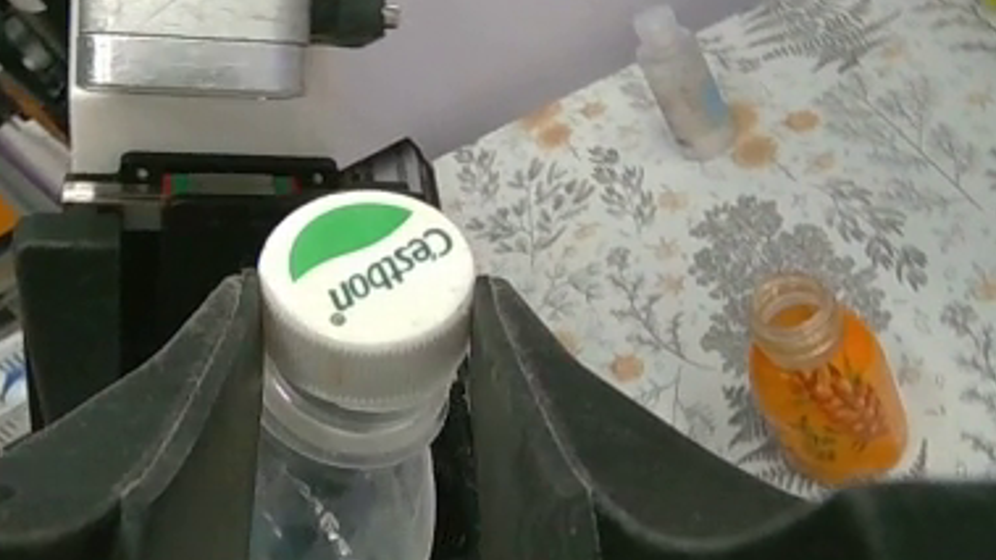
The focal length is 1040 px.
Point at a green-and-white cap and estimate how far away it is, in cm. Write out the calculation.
Position in the image: (366, 272)
Edges: (264, 302), (471, 302)
Size in pixels = 471 - 264 = 207 px
Physical size ~ 2.7 cm
Depth = focal length * physical size / size in pixels = 1040 * 2.7 / 207 = 13.6 cm
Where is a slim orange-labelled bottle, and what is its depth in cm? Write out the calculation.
Position in the image: (821, 377)
Edges: (757, 405), (881, 353)
Size in pixels = sqrt((881 - 757)**2 + (405 - 353)**2) = 134 px
Physical size ~ 6.2 cm
Depth = focal length * physical size / size in pixels = 1040 * 6.2 / 134 = 48.1 cm
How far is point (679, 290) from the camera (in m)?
0.662
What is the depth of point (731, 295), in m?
0.637
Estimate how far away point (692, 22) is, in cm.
87.4
